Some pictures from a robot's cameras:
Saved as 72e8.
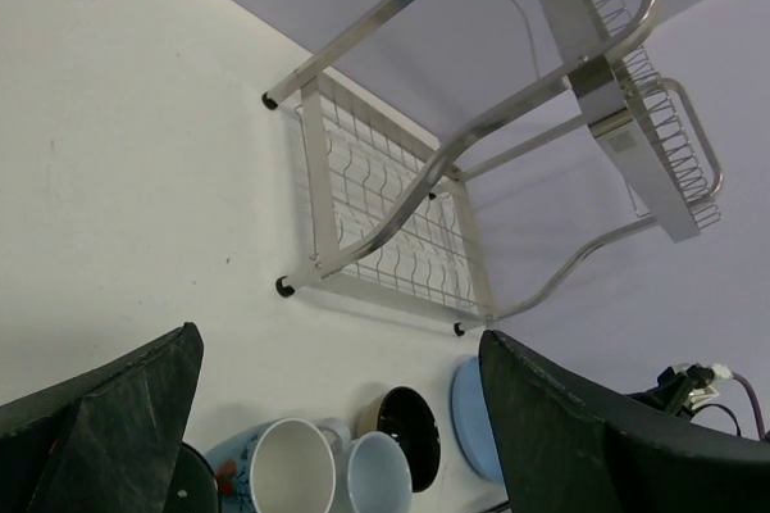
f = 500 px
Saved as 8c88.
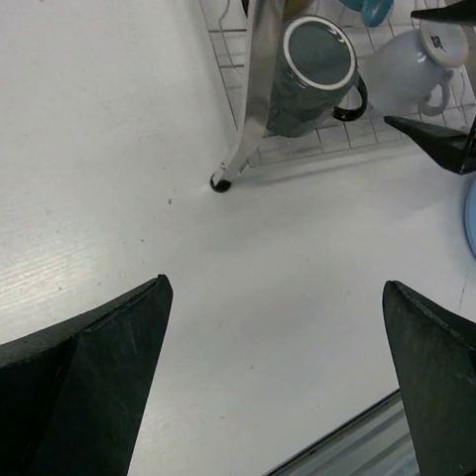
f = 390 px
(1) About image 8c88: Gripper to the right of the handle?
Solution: no
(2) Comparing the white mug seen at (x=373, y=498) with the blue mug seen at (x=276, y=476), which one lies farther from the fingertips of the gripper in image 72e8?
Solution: the white mug
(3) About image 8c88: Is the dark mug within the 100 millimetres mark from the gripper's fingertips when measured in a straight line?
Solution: no
